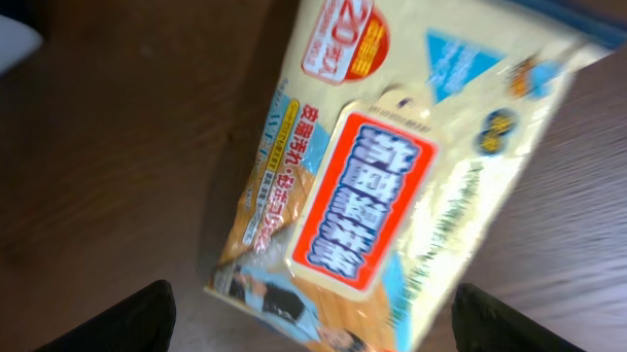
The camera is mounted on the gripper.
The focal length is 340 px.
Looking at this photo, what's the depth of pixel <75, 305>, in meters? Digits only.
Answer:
0.270
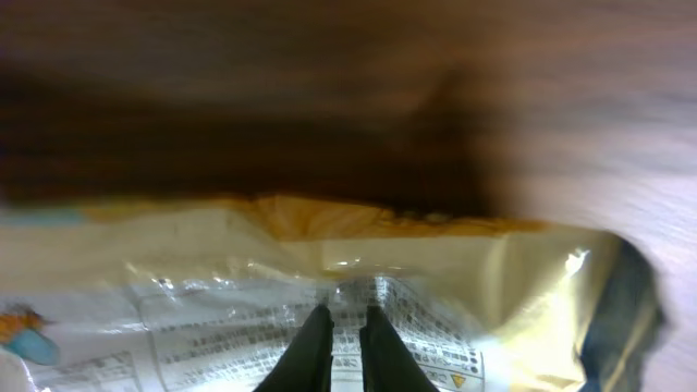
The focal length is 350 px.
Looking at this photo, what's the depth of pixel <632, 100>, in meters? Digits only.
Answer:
0.066
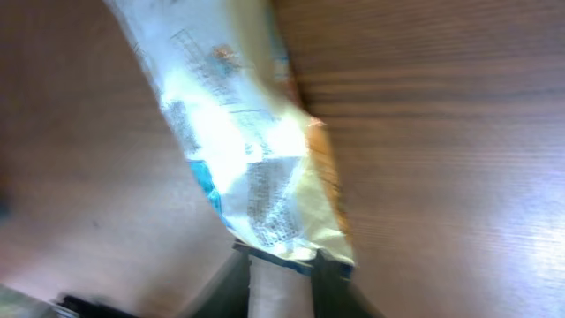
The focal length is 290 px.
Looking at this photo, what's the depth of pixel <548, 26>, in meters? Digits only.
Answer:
0.123
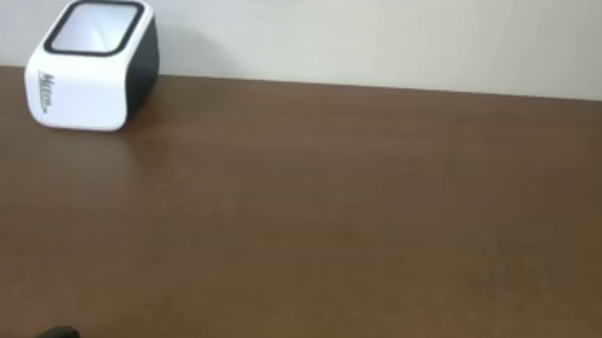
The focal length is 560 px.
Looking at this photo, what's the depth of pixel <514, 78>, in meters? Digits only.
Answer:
0.606
